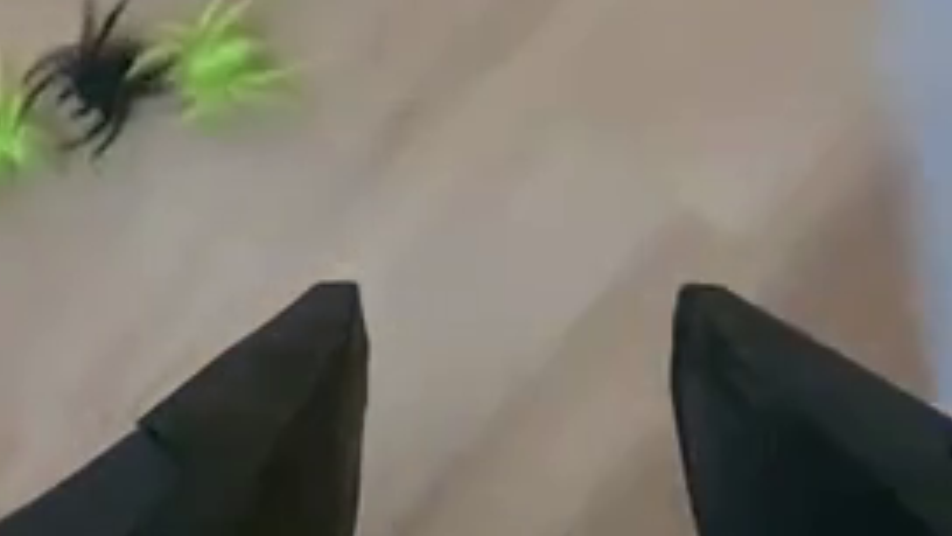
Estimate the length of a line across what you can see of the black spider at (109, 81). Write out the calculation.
Actual size ≈ 1.9 cm
Endpoints: (66, 45), (136, 104)
Size in pixels = √((136 - 66)² + (104 - 45)²) = 92 px
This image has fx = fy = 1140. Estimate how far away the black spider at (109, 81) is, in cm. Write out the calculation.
Distance = focal length · actual size / size in pixels = 1140 · 1.9 / 92 = 23.5 cm
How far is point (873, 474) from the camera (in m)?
0.069
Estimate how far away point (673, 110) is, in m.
0.241
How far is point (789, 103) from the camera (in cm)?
24.0
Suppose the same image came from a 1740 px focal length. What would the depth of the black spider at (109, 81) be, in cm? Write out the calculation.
Distance = focal length · actual size / size in pixels = 1740 · 1.9 / 92 = 35.9 cm
